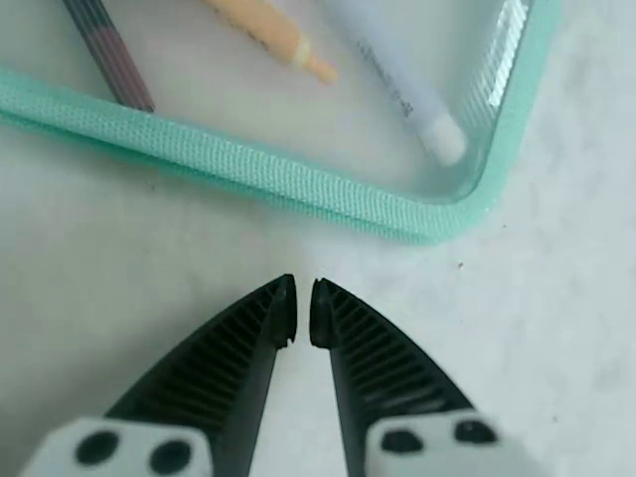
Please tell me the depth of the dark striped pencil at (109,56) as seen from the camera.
Roughly 14.6 centimeters from the viewpoint.
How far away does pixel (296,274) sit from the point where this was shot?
It's roughly 16.7 centimeters from the lens.
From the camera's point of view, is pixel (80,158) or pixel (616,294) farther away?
I think pixel (616,294).
